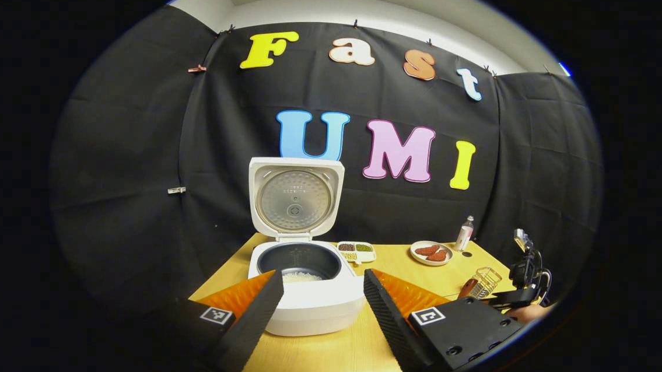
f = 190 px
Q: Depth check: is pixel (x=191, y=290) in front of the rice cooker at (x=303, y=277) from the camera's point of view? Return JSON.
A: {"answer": false}
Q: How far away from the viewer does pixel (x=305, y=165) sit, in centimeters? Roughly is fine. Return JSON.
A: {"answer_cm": 44}
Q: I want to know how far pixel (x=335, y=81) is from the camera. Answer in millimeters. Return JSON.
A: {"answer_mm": 756}
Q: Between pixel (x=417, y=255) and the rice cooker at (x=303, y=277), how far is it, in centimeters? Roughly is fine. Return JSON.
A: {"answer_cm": 48}
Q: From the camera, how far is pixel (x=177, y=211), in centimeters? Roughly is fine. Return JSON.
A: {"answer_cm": 68}
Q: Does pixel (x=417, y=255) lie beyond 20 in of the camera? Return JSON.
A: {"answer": true}
